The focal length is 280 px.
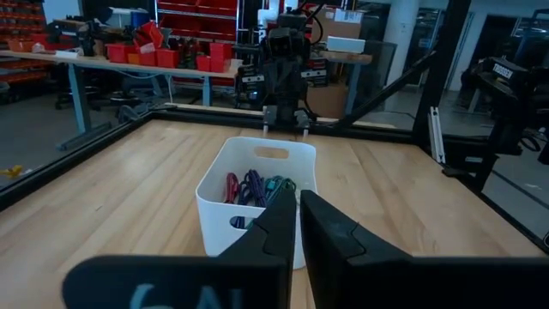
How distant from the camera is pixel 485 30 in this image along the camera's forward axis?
14.874ft

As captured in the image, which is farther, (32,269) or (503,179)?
(503,179)

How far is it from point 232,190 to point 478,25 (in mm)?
5787

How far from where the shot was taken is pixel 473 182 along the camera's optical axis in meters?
0.564

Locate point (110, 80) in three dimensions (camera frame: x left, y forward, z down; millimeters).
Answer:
(2160, 3577, -1005)

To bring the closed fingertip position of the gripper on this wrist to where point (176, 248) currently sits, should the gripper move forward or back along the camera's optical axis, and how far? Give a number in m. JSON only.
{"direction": "forward", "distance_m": 0.209}

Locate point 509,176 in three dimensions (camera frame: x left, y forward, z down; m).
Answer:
(-2.335, 2.758, 0.187)

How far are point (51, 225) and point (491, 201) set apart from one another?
2.220 ft

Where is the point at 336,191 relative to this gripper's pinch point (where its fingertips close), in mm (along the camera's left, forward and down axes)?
(-93, 368, 39)

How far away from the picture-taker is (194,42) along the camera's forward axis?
7.694ft

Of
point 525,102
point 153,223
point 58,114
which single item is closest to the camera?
point 153,223

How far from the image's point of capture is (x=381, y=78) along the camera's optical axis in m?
2.621

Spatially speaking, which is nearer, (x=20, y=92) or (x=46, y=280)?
(x=46, y=280)

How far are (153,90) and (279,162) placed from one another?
3.586 metres

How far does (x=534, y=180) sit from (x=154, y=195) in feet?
11.647

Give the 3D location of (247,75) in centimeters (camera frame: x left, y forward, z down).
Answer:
(6.1, 57.7, -17.2)

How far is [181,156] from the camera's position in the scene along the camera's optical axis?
55.5 centimetres

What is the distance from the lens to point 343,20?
8.133 ft

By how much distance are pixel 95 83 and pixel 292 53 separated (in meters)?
3.939

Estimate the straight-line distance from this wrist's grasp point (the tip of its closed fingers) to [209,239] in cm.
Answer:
21.3

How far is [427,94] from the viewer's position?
704mm

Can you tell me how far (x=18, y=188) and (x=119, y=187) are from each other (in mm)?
121

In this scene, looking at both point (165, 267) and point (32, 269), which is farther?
point (32, 269)

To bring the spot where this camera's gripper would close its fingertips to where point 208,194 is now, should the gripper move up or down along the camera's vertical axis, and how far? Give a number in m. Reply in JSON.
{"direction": "down", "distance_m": 0.025}

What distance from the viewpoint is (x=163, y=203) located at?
1.307 feet

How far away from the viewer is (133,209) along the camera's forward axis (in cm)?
37.9

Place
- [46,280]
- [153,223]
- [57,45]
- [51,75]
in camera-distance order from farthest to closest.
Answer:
[51,75] → [57,45] → [153,223] → [46,280]
